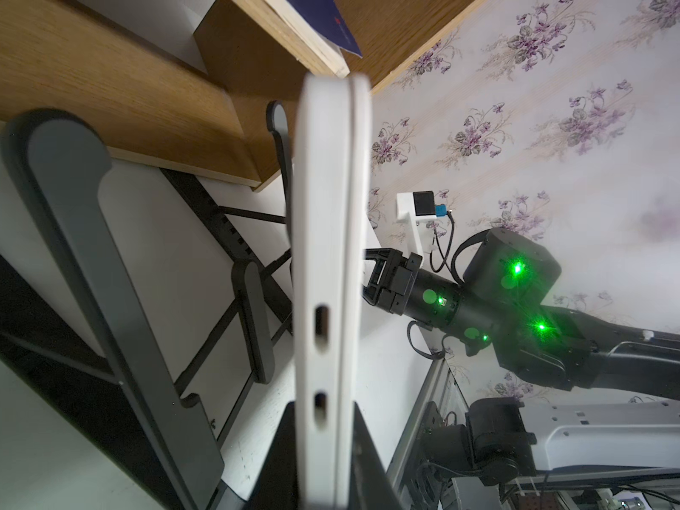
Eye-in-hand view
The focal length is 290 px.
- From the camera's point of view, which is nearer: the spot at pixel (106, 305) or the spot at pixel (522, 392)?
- the spot at pixel (106, 305)
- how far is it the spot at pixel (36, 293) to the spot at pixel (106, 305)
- 10.3 cm
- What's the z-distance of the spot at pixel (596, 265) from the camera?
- 64.9 cm
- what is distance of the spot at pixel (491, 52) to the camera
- 68.9 cm
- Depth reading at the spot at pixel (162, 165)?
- 26.0 cm
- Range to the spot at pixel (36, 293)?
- 15.9 cm
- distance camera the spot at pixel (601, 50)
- 61.3 cm
